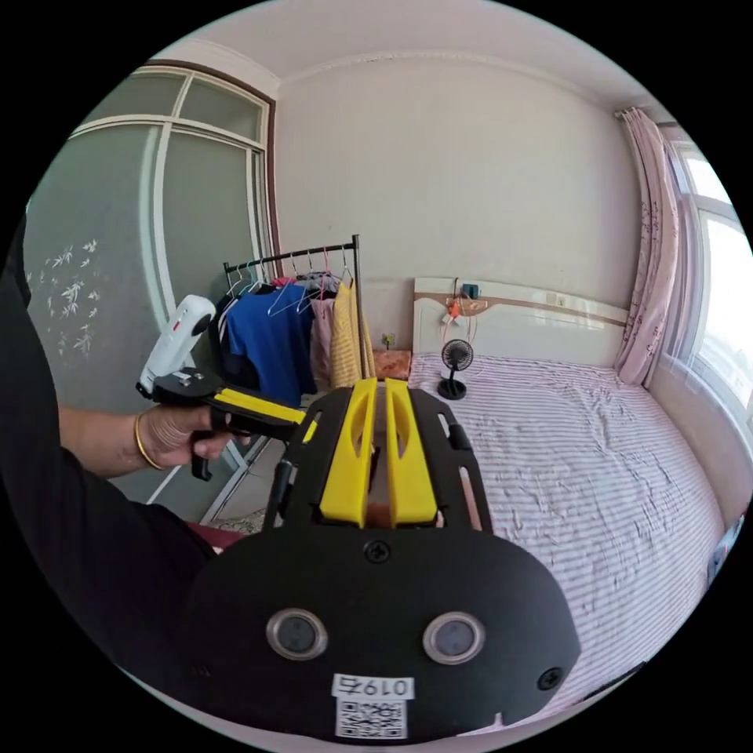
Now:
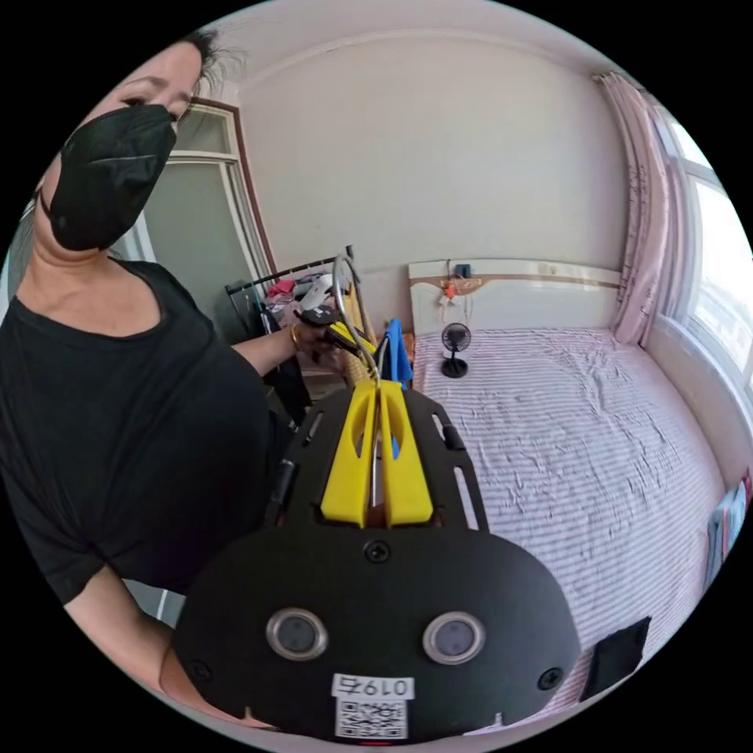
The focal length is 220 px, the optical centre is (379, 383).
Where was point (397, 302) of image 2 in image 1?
[398, 316]
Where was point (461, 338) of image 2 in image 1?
[463, 357]
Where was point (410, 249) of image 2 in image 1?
[417, 263]
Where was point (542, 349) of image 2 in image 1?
[545, 381]
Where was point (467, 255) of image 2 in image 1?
[475, 276]
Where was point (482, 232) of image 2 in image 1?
[495, 252]
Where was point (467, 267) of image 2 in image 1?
[475, 288]
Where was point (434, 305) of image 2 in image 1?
[436, 323]
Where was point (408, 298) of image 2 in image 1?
[410, 313]
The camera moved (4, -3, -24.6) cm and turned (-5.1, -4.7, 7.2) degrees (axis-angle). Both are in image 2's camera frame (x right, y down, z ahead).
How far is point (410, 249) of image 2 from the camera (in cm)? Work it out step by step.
In image 1: (417, 263)
Lens distortion: too large to triangulate
Depth by eye ≈ 199.7 cm
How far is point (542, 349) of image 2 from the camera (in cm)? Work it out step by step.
In image 1: (545, 381)
Lens distortion: too large to triangulate
Depth by eye ≈ 183.1 cm
